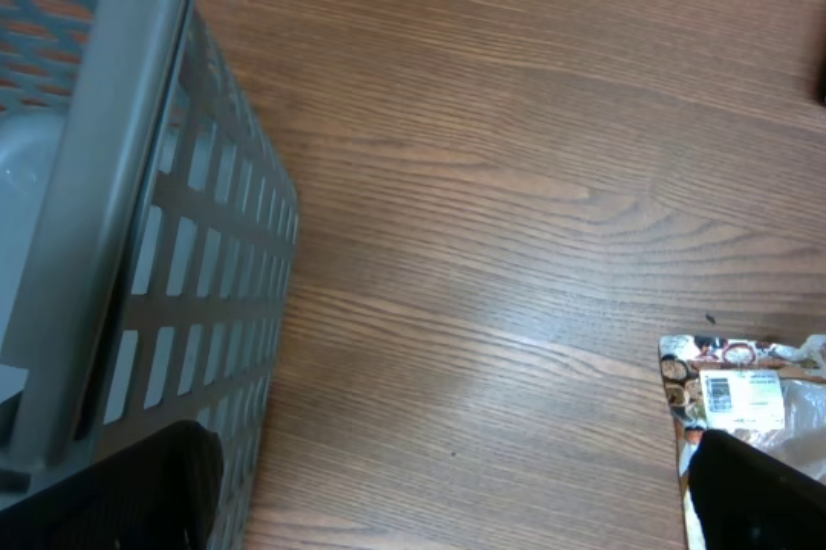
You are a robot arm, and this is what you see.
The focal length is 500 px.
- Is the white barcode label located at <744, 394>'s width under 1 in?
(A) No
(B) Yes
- A
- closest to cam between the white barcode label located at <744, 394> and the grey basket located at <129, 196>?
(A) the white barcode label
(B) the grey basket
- B
